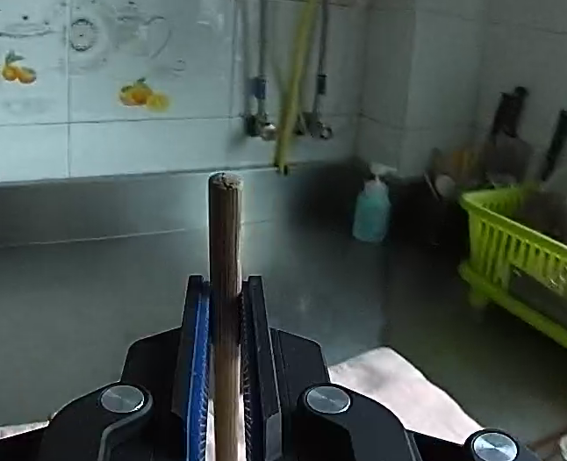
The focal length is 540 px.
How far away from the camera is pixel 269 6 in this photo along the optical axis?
102.8cm

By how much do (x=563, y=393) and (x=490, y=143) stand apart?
67.1 centimetres

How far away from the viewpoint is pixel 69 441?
0.222 ft

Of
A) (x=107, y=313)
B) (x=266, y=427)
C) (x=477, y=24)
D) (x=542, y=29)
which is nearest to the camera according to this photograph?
(x=266, y=427)

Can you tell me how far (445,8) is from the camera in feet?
3.474

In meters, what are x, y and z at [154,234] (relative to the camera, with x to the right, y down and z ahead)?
(-0.258, 0.009, 1.074)

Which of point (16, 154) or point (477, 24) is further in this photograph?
point (477, 24)

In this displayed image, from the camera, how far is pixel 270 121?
1.130 m

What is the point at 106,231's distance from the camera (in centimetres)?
102.8

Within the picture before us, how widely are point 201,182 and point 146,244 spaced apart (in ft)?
0.577

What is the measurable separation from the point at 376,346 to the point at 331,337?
6.7cm

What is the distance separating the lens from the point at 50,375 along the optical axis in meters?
0.622

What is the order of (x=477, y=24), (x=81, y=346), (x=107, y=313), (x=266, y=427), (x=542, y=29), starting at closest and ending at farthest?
1. (x=266, y=427)
2. (x=81, y=346)
3. (x=107, y=313)
4. (x=542, y=29)
5. (x=477, y=24)

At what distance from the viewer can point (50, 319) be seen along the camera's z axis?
2.421 ft

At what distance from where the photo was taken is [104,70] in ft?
3.065

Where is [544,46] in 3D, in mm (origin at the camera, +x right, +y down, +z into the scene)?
(563, -367, 1005)

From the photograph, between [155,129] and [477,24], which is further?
[477,24]

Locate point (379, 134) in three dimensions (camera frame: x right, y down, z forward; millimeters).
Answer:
(216, -209, 1184)

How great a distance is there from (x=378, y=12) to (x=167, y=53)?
47.7 cm

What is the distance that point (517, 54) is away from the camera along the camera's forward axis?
1069mm

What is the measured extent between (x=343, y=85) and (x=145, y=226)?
0.531 metres

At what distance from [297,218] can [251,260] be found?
0.846 ft
